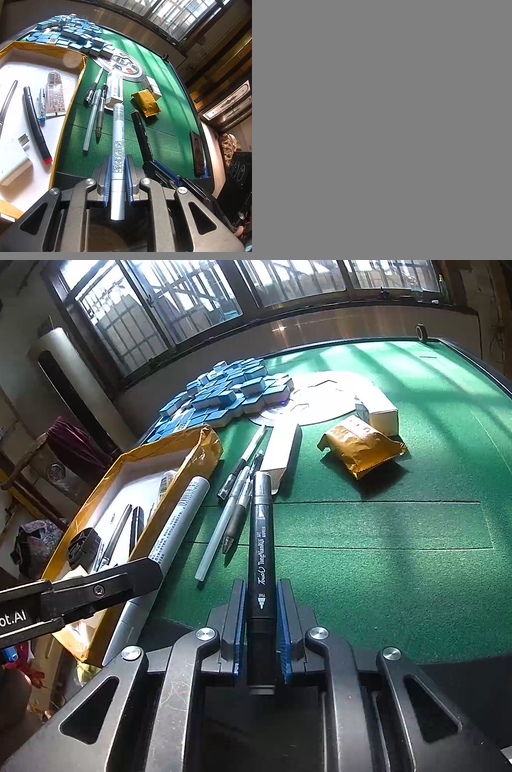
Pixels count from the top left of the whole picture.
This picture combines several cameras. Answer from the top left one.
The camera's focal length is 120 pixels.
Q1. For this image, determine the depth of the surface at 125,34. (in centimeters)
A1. 112.7 cm.

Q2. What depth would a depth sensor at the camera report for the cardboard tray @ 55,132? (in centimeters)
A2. 16.2 cm.

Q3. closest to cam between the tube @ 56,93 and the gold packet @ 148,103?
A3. The tube.

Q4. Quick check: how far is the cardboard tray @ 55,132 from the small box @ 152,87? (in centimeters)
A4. 28.7 cm.

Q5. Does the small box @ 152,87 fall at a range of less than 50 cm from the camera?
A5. Yep.

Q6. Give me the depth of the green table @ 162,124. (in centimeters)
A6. 33.4 cm.

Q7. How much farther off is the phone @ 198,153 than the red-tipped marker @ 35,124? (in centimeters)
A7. 22.3 cm.

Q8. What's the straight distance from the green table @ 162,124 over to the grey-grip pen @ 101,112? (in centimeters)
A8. 18.7 cm.

